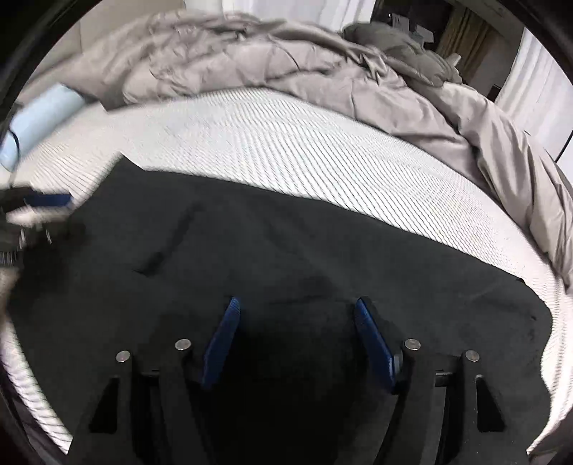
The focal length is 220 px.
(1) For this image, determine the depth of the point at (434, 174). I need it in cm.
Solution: around 35.0 cm
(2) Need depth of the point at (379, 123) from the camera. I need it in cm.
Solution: around 39.7 cm
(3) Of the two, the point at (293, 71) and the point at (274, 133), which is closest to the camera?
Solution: the point at (274, 133)
